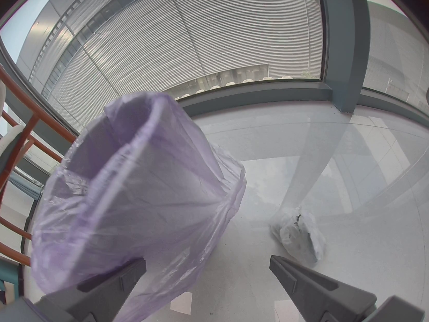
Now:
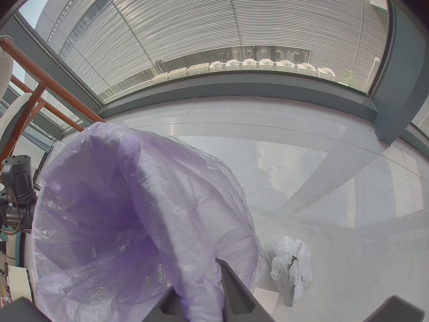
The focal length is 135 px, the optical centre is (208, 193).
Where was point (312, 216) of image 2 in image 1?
[303, 187]
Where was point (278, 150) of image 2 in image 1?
[255, 144]
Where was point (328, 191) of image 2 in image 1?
[309, 162]
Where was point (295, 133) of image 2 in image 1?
[265, 127]
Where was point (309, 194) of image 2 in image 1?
[292, 170]
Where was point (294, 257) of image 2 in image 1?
[298, 216]
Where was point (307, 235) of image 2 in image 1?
[304, 204]
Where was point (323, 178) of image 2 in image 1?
[301, 154]
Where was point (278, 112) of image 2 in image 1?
[247, 116]
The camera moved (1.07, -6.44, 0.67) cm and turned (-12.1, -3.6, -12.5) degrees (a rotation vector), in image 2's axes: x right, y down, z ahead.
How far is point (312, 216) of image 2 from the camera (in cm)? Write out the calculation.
In image 1: (303, 187)
Lens distortion: too large to triangulate
Depth ≈ 22.6 cm
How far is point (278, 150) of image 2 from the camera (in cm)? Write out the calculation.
In image 1: (255, 144)
Lens distortion: too large to triangulate
Depth ≈ 28.7 cm
